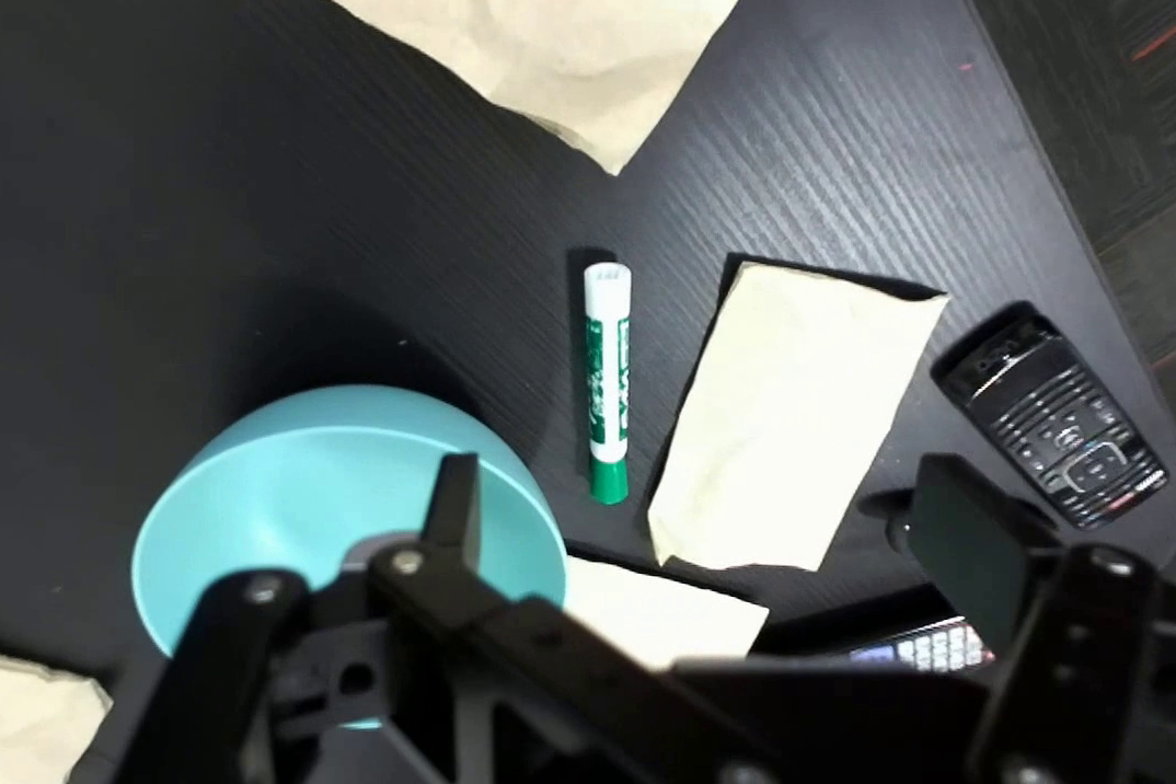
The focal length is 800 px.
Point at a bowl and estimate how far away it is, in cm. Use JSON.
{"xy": [310, 481], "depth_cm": 36.8}
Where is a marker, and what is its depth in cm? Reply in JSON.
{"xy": [607, 276], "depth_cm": 32.0}
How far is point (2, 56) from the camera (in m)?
0.262
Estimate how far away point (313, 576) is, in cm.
38.7
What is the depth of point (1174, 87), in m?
1.147
